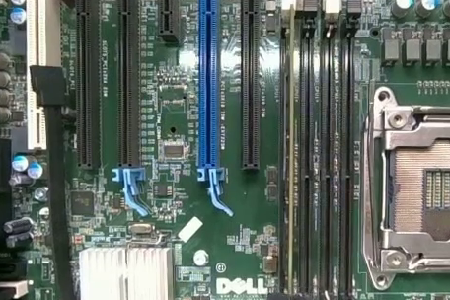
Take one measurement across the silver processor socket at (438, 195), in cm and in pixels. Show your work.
True size ≈ 8.3 cm
Opposite edges: (438, 107), (438, 272)
Size in the image = 272 - 107 = 165 px
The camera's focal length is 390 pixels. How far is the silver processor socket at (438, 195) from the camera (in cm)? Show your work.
Depth = focal length * true size / size in the image = 390 * 8.3 / 165 = 19.6 cm
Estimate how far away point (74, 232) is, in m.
0.201
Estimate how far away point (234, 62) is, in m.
0.198
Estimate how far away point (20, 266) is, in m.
0.197
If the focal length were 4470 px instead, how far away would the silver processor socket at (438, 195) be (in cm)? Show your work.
Depth = focal length * true size / size in the image = 4470 * 8.3 / 165 = 224.9 cm
